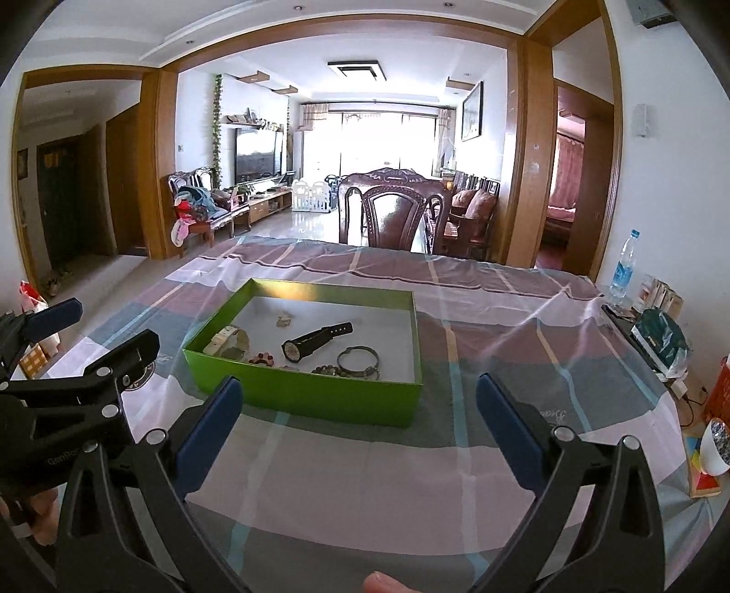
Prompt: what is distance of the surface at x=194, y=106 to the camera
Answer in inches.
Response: 99.8 inches from the camera.

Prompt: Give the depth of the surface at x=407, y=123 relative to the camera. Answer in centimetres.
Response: Around 495.3 centimetres.

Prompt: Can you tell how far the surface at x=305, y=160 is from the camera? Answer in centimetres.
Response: 549.3 centimetres or so.

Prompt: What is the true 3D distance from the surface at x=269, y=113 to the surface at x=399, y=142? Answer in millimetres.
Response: It's about 2657 millimetres.

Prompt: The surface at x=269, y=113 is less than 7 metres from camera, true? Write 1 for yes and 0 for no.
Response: 1

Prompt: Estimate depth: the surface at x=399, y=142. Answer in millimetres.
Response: Somewhere near 5141 millimetres.

